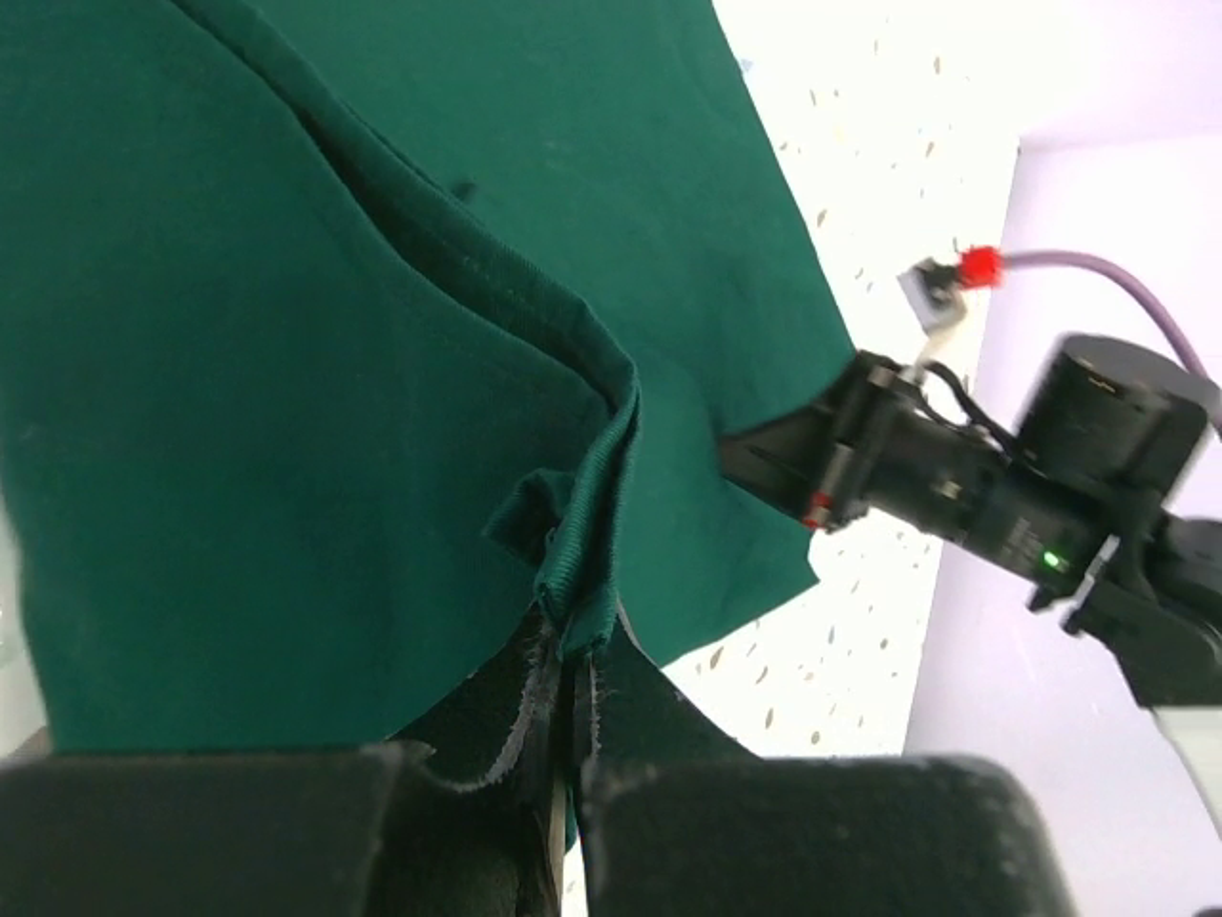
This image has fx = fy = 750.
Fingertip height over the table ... 19.0 cm
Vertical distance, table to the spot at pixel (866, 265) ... 0.0 cm
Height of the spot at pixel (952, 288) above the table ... 14.0 cm
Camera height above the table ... 29.2 cm
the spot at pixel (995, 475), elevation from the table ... 17.6 cm
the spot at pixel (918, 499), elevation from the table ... 14.5 cm
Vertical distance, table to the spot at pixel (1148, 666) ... 25.3 cm
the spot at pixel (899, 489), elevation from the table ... 13.5 cm
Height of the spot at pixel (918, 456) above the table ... 14.2 cm
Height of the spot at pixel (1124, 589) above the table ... 24.0 cm
